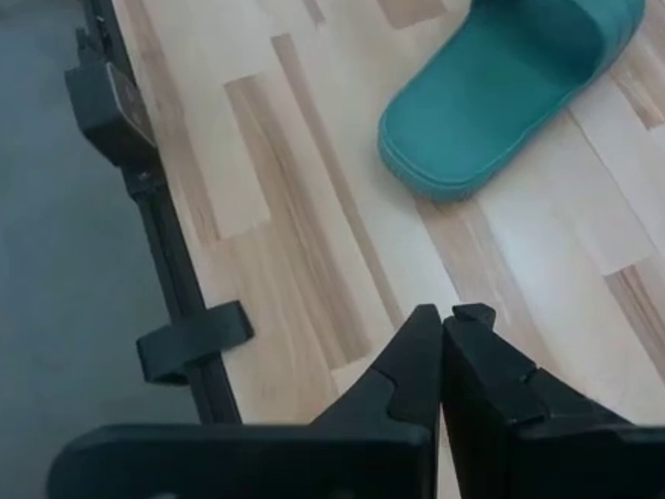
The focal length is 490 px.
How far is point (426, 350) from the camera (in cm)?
8.1
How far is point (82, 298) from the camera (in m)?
1.13
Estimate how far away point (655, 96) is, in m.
0.36
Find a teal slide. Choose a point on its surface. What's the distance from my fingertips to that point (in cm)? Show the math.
Where the fingertips would meet: at (438, 321), depth ≈ 10.9 cm
Teal slide: at (543, 37), depth ≈ 32.8 cm
Ahead = object depth - fingertip depth = 32.8 - 10.9 = 21.9 cm
Right of the fingertips ≈ 9.2 cm
Down from the fingertips ≈ -15.3 cm
Total distance = √(ahead² + right² + down²) = √(21.9² + 9.2² + (-15.3)²) = 28.3 cm
